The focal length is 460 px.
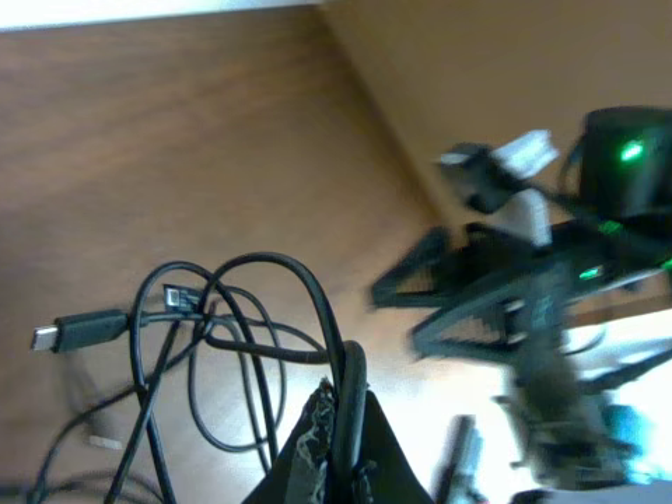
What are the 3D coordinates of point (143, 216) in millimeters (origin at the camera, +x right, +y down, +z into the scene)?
(-187, -35, 447)

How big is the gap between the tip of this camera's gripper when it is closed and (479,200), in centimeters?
23.3

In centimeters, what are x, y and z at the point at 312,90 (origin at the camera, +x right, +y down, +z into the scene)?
(-3.7, -26.2, 74.0)

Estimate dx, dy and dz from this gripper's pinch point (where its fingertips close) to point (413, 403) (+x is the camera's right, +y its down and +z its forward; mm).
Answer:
(108, 181, 544)

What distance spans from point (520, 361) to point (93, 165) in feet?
1.317

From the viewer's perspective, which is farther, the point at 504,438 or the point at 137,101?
the point at 504,438

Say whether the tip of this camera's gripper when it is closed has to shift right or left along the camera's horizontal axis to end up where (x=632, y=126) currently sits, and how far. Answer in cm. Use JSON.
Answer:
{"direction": "right", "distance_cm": 17.8}

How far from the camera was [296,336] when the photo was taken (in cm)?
53.1

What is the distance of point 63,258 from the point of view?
1.254ft

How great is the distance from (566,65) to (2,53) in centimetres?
77.8

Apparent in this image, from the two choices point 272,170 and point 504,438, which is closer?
point 272,170

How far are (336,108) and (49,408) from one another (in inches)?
23.72

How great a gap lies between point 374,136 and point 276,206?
325 millimetres

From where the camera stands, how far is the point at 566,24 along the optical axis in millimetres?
731

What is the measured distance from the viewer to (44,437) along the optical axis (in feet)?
1.082

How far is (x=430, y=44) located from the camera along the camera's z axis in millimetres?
843

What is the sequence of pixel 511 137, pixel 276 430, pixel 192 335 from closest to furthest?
pixel 192 335 → pixel 276 430 → pixel 511 137

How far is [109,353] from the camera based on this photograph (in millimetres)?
381

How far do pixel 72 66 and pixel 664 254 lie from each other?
52.9 cm

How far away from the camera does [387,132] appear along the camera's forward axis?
0.874m

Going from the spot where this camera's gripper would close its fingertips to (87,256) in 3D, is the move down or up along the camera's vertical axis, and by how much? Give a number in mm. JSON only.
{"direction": "up", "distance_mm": 30}

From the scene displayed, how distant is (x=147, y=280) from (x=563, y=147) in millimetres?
720

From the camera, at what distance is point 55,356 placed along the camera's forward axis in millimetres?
353

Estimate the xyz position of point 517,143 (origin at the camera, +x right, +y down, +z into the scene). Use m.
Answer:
(0.115, -0.069, 0.284)

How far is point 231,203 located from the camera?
0.533 meters

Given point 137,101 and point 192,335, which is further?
point 137,101

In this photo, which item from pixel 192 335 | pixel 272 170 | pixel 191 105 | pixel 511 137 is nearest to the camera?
pixel 192 335
